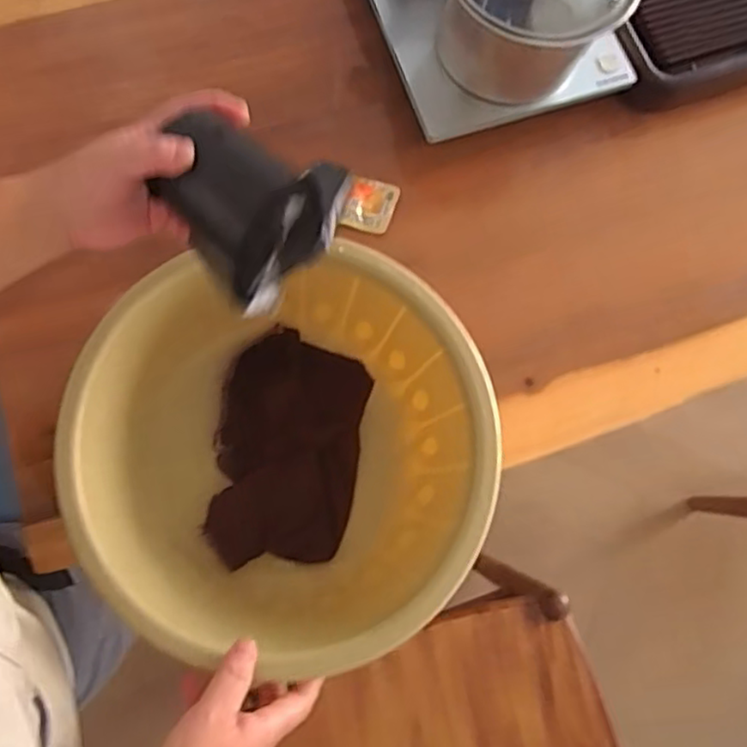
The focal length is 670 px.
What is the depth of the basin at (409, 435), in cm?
56.7
